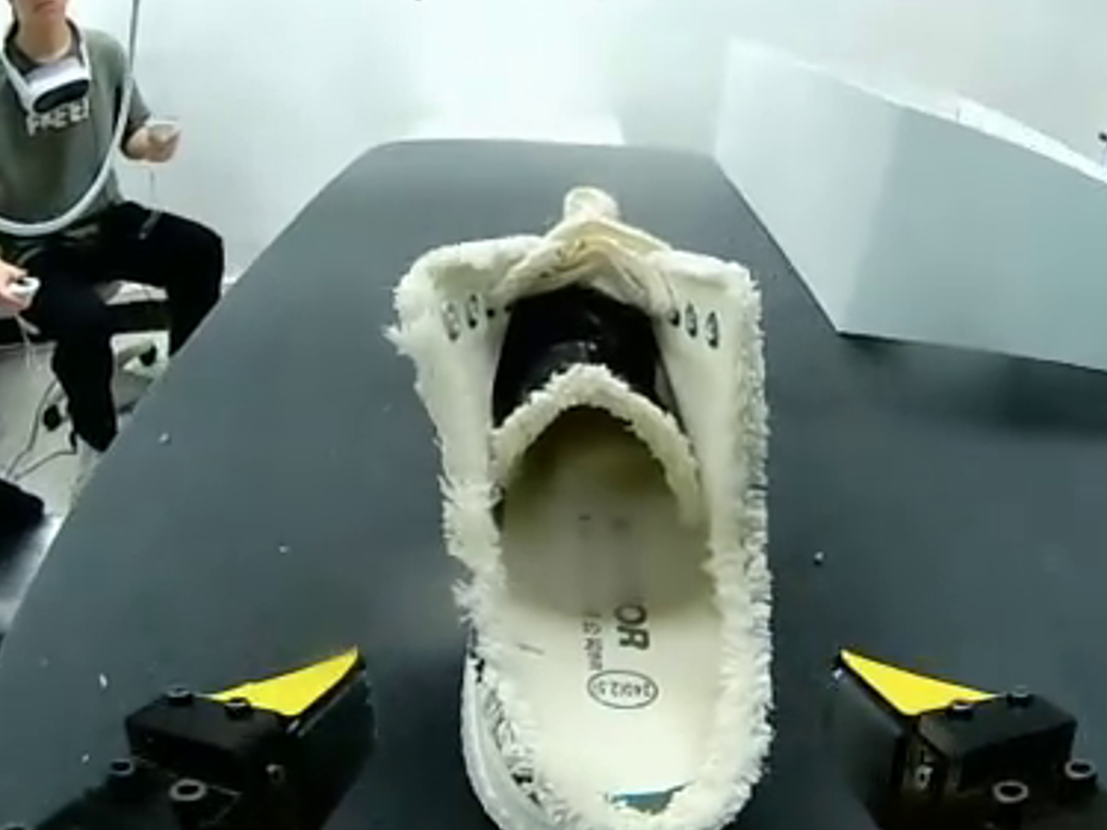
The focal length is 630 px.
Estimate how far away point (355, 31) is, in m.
1.167
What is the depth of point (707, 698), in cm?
13.7
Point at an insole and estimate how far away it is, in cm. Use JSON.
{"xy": [650, 683], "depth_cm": 14.0}
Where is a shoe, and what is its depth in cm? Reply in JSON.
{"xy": [650, 751], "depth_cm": 12.8}
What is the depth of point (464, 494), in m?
0.140
